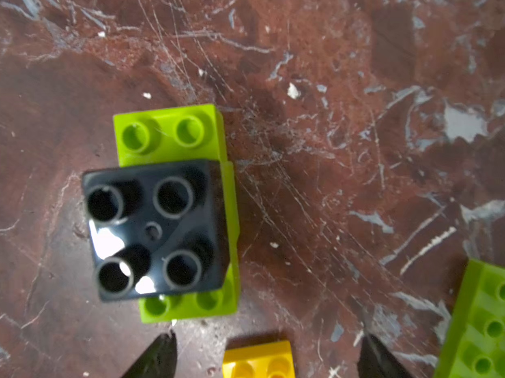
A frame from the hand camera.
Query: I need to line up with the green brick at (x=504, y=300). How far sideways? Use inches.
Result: It comes to 4.0 inches to the right.
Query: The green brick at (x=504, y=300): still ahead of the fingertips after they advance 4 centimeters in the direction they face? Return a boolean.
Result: False
